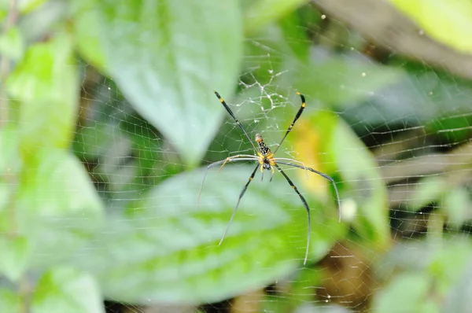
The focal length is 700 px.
Q: Is the large green leaf @ 195,233 small enough across to fit a 0.048 m opening?
A: nope
Q: real length of the large green leaf @ 195,233? Tell me briefly.
A: Estimated 0.154 m.
Q: Find the depth of the large green leaf @ 195,233. Tell me briefly.
A: Roughly 0.424 m from the viewpoint.
